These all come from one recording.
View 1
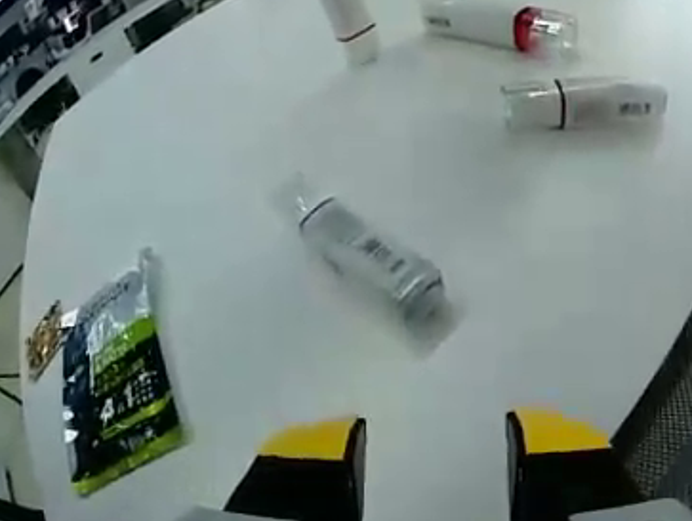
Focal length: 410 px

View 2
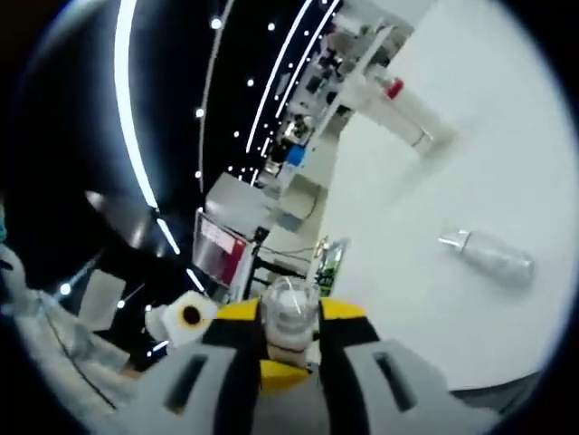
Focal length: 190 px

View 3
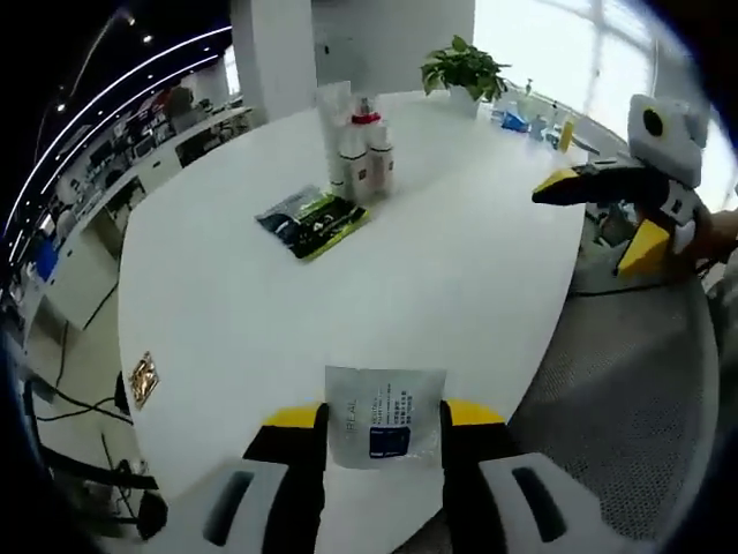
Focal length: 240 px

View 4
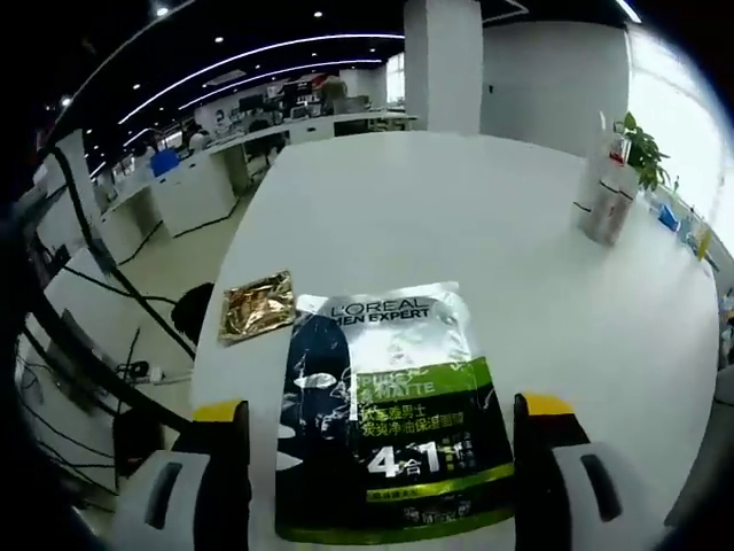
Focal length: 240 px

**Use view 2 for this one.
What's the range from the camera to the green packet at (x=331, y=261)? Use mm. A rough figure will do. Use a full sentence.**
The camera depth at the green packet at (x=331, y=261) is 451 mm.

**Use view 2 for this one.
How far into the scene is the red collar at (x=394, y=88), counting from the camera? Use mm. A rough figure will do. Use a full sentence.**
Along the camera's viewing axis, the red collar at (x=394, y=88) is 190 mm out.

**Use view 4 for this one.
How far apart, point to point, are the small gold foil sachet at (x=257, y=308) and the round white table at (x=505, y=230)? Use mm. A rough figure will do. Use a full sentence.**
The direct distance between the small gold foil sachet at (x=257, y=308) and the round white table at (x=505, y=230) works out to 263 mm.

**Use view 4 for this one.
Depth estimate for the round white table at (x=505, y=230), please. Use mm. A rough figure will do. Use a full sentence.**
The round white table at (x=505, y=230) is at a depth of 242 mm.

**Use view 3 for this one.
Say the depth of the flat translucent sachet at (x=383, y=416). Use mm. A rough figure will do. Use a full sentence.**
Measured from the camera, the flat translucent sachet at (x=383, y=416) is 117 mm away.

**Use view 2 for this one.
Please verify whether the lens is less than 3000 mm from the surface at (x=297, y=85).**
No

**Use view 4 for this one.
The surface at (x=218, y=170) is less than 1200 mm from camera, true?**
No

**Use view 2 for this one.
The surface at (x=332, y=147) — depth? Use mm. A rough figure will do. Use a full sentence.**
Measured from the camera, the surface at (x=332, y=147) is 2612 mm away.

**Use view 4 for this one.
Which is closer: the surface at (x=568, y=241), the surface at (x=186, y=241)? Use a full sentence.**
Of the surface at (x=568, y=241) and the surface at (x=186, y=241), the shallower in depth is the surface at (x=568, y=241).

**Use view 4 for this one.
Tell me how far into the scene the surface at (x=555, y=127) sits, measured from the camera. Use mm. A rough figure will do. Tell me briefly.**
The surface at (x=555, y=127) sits 1659 mm from the camera.

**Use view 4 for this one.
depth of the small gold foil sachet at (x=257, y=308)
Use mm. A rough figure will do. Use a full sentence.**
The small gold foil sachet at (x=257, y=308) lies at roughly 176 mm from the camera.

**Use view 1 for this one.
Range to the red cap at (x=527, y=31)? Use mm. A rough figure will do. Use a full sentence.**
From where the picture was taken, the red cap at (x=527, y=31) is about 290 mm away.

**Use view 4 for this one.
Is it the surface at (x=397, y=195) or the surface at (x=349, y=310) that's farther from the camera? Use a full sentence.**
Depth comparison of the surface at (x=397, y=195) and the surface at (x=349, y=310): the farther is the surface at (x=397, y=195).

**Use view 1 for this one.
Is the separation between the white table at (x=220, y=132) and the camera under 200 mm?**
No

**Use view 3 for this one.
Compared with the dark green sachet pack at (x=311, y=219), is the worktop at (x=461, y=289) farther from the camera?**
No

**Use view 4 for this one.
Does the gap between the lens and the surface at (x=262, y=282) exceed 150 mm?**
Yes

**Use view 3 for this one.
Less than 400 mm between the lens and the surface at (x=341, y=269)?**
Yes

